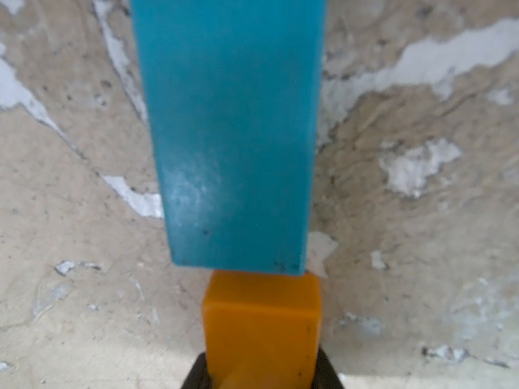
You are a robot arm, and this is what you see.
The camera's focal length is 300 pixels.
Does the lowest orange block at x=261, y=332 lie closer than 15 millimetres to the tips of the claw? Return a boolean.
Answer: false
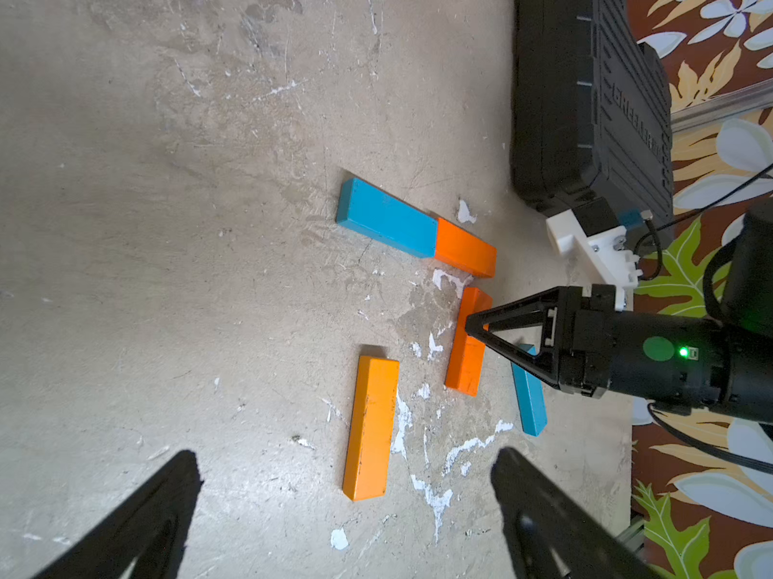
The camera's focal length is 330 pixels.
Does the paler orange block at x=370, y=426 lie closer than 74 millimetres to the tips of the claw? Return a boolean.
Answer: false
